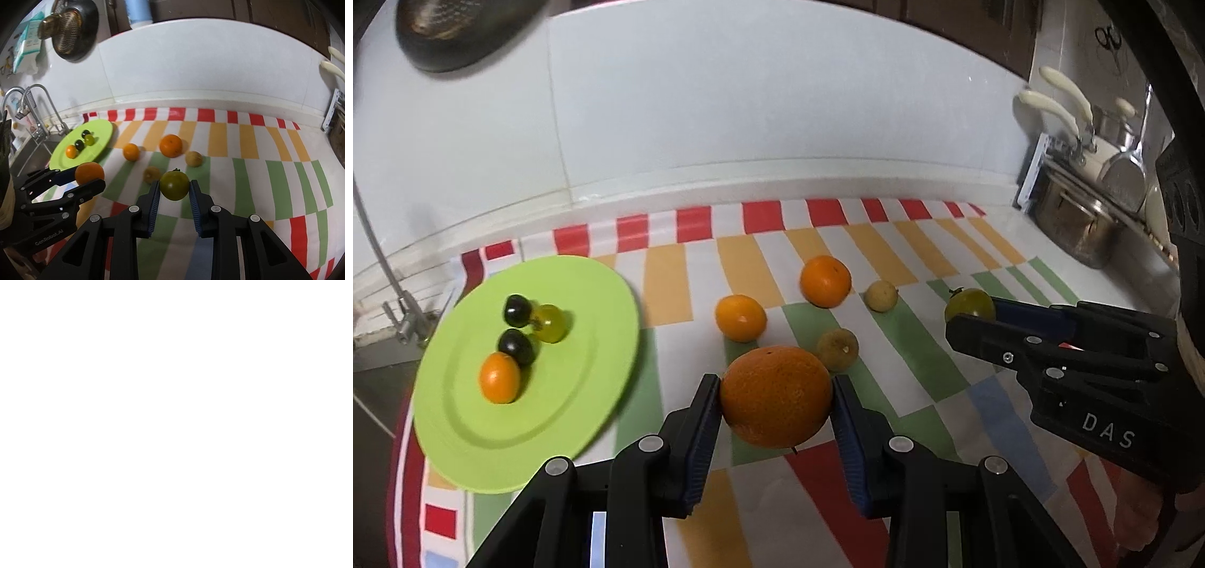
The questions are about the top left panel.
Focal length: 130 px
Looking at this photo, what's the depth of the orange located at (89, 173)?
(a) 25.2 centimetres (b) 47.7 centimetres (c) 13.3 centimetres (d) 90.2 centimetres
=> (c)
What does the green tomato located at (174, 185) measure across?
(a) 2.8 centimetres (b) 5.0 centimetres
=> (a)
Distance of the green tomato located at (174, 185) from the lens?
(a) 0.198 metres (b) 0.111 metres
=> (b)
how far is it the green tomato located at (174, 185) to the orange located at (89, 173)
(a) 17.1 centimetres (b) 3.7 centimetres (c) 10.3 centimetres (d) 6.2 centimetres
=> (c)
